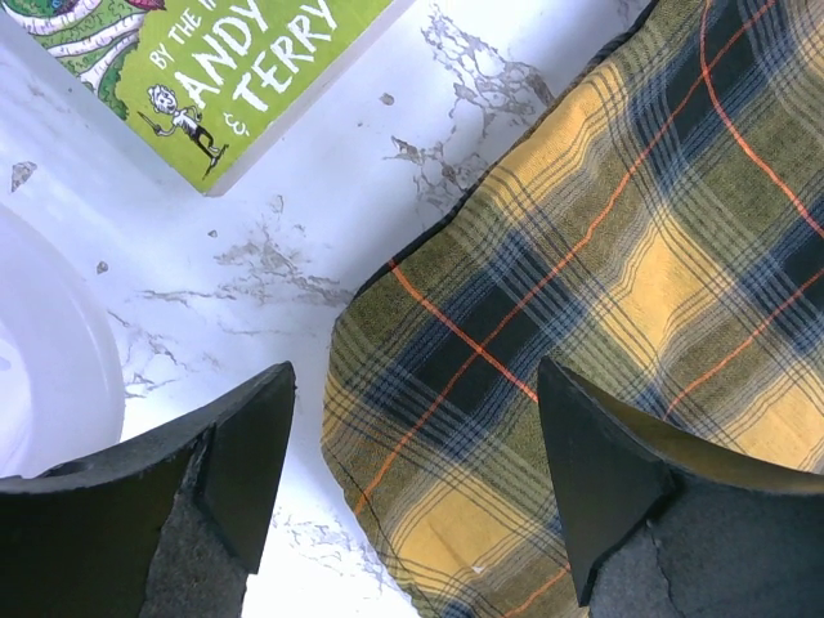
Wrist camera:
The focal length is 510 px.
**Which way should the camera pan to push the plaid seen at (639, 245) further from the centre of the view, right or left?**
left

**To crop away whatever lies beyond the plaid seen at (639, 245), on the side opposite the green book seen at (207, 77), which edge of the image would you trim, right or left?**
right

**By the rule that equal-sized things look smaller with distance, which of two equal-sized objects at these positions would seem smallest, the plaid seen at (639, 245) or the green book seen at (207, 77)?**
the plaid

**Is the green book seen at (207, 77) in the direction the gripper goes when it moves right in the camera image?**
no

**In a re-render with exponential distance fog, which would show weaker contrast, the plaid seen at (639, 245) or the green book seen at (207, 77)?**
the plaid

